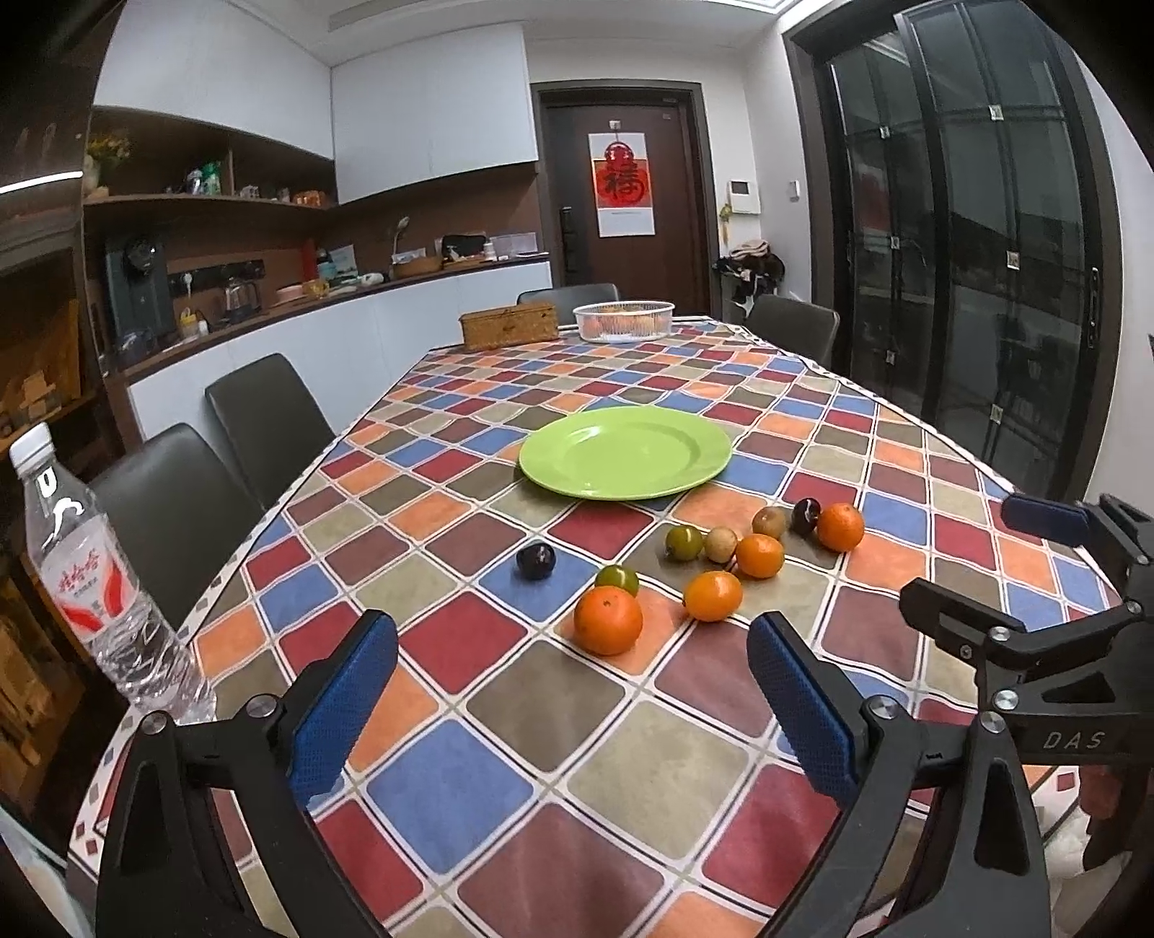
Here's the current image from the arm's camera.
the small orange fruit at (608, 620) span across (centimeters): 3.9
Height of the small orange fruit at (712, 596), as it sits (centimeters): 2.7
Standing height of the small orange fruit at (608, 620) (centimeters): 3.3
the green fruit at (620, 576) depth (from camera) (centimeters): 27.4
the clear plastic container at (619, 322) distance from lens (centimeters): 101.3
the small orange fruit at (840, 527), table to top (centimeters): 3.2
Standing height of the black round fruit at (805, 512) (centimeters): 2.3
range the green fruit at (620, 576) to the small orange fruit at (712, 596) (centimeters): 5.9
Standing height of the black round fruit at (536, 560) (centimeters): 2.0
